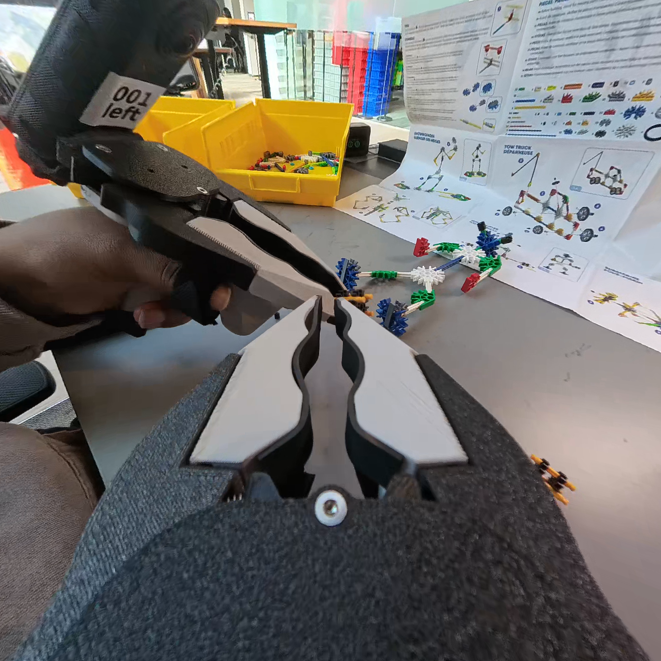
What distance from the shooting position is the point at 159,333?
26.8 centimetres

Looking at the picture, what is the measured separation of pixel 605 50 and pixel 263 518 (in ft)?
1.74

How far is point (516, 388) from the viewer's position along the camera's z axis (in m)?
0.24

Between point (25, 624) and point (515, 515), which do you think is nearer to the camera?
point (515, 515)

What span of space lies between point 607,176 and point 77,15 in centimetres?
51.6

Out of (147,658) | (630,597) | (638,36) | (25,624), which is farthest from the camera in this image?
(638,36)

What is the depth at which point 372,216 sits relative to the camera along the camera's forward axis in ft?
1.48

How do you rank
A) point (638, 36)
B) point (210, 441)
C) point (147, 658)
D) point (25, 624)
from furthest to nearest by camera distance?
point (638, 36) → point (25, 624) → point (210, 441) → point (147, 658)

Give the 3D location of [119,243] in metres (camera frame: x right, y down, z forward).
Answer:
(-0.111, -0.046, 0.147)

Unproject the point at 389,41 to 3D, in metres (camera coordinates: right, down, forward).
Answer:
(0.786, -3.843, 3.697)

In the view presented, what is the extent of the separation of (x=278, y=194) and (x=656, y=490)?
20.48 inches

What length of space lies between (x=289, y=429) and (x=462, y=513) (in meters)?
0.04

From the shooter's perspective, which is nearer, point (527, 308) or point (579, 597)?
point (579, 597)

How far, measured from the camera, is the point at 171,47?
0.407 ft

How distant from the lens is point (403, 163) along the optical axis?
565 millimetres

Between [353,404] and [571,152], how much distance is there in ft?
1.62

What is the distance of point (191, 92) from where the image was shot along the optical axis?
10.335 ft

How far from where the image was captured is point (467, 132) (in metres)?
0.45

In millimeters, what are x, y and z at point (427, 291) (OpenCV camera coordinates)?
(103, -42, 296)

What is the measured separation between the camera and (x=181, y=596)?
0.04 m

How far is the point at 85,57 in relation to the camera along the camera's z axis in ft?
0.37

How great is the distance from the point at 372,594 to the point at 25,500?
21.0 cm

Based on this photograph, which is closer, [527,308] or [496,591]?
[496,591]
